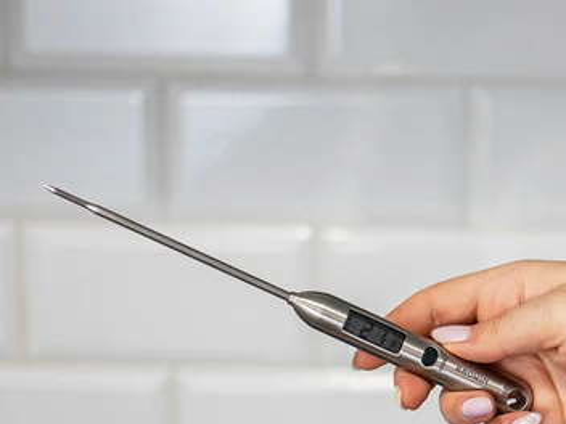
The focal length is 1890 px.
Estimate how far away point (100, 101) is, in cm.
113.8
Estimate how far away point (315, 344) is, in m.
1.160
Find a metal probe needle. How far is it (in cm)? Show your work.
Location: (172, 243)
Endpoints: (44, 185), (288, 297)
Size in pixels = sqrt((288 - 44)^2 + (297 - 185)^2) = 268 px
Real size ≈ 12.1 cm
Distance = focal length * real size / size in pixels = 1890 * 12.1 / 268 = 85.3 cm
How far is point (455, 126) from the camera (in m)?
1.129
